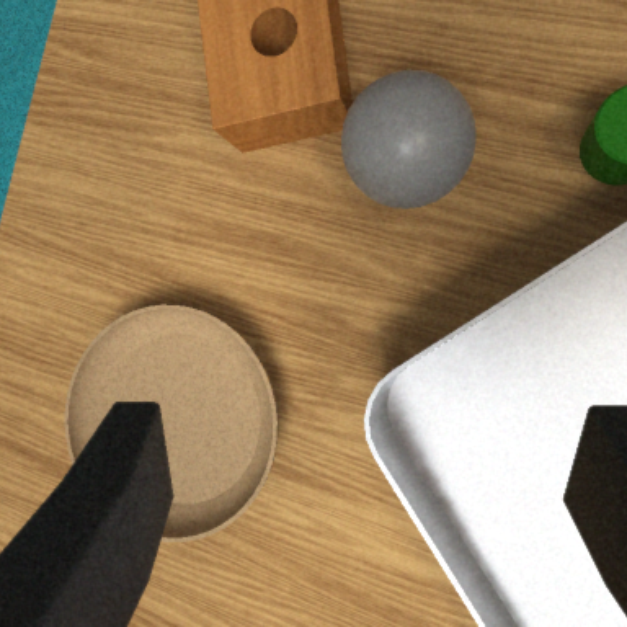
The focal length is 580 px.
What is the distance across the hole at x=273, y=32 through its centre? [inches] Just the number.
0.8
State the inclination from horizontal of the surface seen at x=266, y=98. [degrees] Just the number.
0
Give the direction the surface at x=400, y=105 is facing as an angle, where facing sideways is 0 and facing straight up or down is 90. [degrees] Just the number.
80
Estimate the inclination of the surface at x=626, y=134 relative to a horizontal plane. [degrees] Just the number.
0
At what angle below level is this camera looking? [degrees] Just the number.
75
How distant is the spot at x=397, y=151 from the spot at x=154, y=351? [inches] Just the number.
6.0
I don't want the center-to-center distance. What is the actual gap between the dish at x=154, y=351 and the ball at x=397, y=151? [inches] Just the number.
3.2
